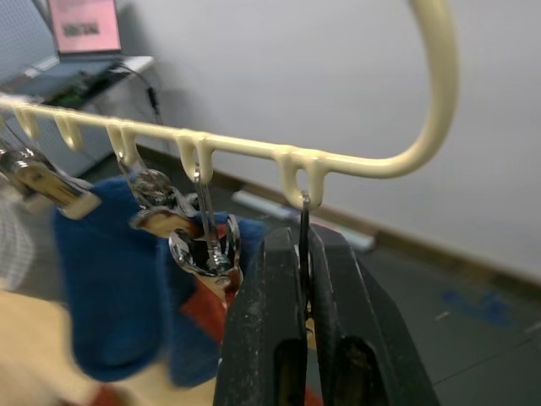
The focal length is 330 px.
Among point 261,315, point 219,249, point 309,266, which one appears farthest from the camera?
point 219,249

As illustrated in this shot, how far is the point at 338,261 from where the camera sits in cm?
7.6

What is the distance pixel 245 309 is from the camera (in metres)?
0.066

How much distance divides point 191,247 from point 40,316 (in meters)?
0.348

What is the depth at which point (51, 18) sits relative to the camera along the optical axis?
1.152m

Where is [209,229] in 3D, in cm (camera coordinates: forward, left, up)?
(12.3, 2.3, -1.1)

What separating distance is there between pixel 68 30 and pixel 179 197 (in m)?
1.347

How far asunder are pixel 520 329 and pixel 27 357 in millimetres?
1066

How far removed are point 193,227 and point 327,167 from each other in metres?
0.064

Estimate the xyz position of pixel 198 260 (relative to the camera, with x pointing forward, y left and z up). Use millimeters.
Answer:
(124, 27, -23)

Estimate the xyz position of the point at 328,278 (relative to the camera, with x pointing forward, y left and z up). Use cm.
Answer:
(7.1, -1.3, -1.7)

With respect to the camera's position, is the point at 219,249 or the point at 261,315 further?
the point at 219,249

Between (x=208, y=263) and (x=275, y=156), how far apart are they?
5.1cm

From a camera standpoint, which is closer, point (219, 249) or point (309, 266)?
point (309, 266)

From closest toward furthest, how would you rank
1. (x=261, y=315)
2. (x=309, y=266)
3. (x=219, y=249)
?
(x=261, y=315)
(x=309, y=266)
(x=219, y=249)

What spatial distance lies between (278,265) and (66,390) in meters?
0.327

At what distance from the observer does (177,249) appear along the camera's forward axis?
12.4 centimetres

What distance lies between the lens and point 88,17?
109.2 centimetres

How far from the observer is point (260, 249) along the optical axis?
0.265ft

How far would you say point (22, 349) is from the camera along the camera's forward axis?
33.9cm

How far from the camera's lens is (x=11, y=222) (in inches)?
8.01

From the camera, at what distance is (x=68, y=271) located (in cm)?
21.4
